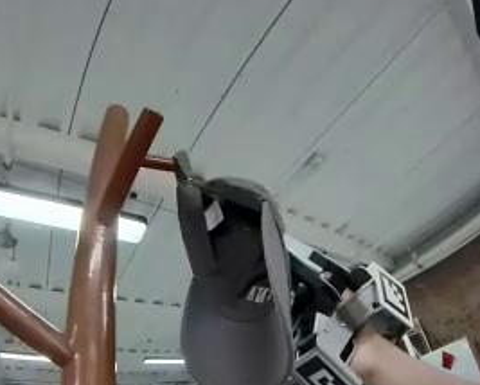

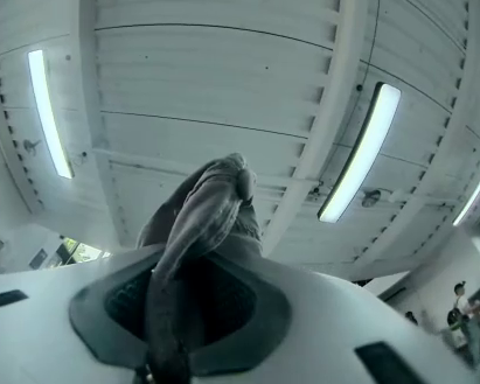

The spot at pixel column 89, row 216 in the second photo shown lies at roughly 2.11 m from the camera.
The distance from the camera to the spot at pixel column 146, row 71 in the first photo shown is 1.40 m.
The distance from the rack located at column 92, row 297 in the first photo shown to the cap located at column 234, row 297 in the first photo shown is 0.15 m.
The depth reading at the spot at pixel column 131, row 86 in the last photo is 1.07 m.
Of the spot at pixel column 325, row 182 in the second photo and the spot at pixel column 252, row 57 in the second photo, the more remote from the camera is the spot at pixel column 325, row 182 in the second photo.
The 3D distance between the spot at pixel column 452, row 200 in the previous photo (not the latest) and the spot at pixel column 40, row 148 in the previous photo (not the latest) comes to 3.80 m.
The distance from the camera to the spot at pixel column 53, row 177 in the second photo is 1.63 m.
